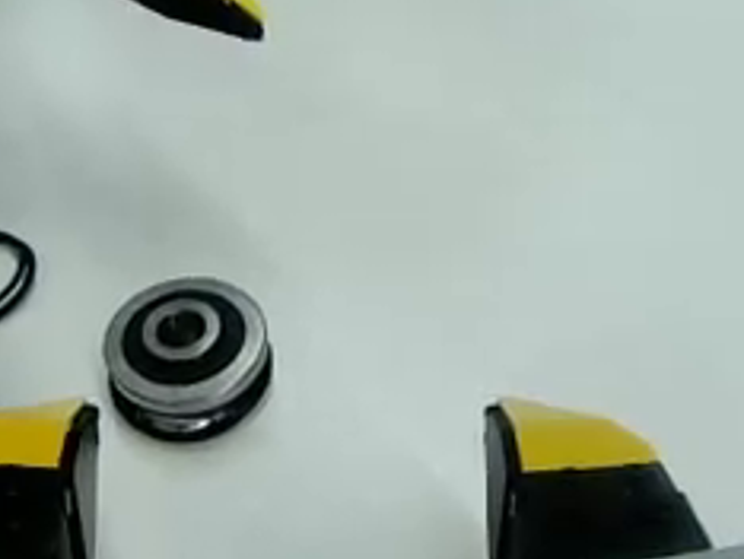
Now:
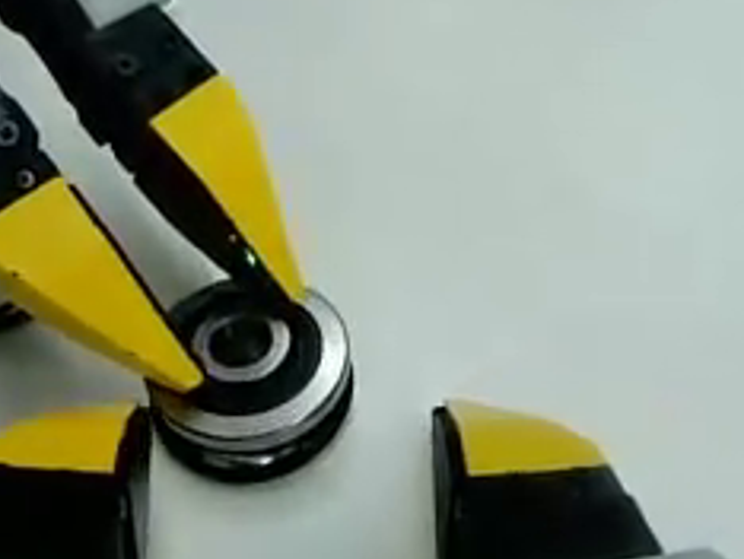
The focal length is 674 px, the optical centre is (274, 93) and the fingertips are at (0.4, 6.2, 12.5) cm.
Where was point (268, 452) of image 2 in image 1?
[203, 416]
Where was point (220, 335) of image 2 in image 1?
[166, 322]
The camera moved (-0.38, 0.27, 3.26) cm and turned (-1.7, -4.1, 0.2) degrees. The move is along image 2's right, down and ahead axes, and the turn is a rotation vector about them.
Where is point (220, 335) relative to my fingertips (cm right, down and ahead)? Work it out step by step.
Match in image 1: (166, 322)
Lens distortion: small
Corrected for the turn = (166, 322) rotated by (1.7, 4.1, -0.2) degrees = (217, 298)
Disparity in y = 298 − 335 = -37 px
Pixels from centre = 298 − 93 = 205 px
Depth = (focal length × move down − pixels from centre × move ahead) ÷ disparity = (674 × 0.27 − 205 × 3.26) ÷ (-37) = (181.98 − 668.3) ÷ (-37) = -486.32 ÷ (-37) = 13.1 cm
Right of the camera ≈ -1.1 cm
Down from the camera ≈ 4.9 cm
From the fingertips = (right, down, depth) − fingertips = (-1.1, 4.9, 13.1) − (0.4, 6.2, 12.5) = (-1.5, -1.3, 0.6) cm
Between the fingers? maybe
